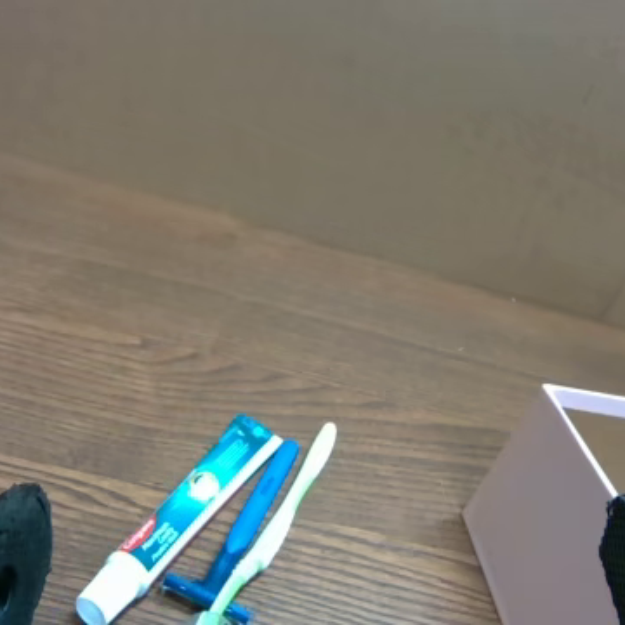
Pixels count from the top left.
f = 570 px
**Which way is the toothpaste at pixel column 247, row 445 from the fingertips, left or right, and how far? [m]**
0.047 metres to the left

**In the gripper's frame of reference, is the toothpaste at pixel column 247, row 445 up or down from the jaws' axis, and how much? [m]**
0.133 metres down

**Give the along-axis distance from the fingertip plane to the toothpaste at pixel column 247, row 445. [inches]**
7.1 inches

